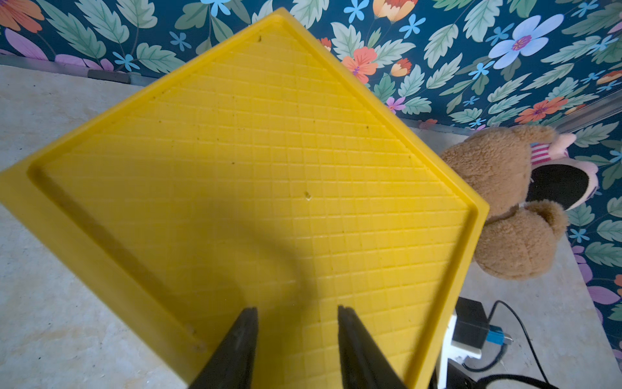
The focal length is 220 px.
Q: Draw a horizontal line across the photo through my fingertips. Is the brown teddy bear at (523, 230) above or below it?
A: above
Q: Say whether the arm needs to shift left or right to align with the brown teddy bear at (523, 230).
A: right
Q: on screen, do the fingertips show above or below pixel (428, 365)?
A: above
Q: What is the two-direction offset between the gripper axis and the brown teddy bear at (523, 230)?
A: 34.4cm right, then 10.7cm down
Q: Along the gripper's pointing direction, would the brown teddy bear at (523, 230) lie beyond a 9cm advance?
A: yes
